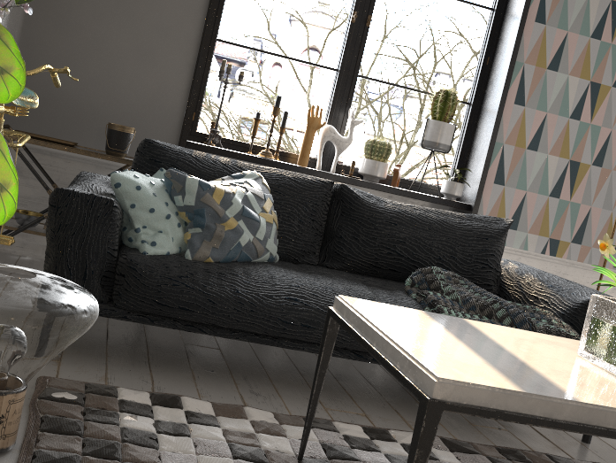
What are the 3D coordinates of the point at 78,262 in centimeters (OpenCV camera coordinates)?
(-78, 11, 262)

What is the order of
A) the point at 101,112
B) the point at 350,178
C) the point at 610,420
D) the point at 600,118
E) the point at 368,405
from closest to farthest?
the point at 610,420, the point at 368,405, the point at 101,112, the point at 350,178, the point at 600,118

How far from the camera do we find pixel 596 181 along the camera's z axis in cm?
494

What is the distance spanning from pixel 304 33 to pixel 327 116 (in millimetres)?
31770

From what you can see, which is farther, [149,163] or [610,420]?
[149,163]

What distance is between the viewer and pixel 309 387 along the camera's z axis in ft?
10.0

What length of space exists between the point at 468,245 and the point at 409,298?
549 mm

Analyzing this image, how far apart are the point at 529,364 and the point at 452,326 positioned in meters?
0.30

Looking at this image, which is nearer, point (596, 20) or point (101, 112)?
point (101, 112)

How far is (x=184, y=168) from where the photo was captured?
3.20m

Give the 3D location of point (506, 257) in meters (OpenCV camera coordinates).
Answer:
(1.21, 0.15, 4.86)

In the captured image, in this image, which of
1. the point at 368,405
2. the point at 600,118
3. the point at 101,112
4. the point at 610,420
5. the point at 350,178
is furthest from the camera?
the point at 600,118

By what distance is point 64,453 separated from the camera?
1922 millimetres

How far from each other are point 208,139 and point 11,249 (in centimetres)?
123

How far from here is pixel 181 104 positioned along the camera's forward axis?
4.25 meters

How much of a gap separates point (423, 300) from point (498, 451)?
2.03ft

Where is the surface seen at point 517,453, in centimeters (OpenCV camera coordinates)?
(73, 78, 282)

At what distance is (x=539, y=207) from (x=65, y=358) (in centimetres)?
319

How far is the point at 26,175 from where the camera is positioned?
13.5ft

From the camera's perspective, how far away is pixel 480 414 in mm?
1587

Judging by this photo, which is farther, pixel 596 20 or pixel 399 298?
pixel 596 20

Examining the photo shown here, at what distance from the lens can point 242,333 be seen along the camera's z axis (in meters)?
2.77

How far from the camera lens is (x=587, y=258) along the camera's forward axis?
5005 mm
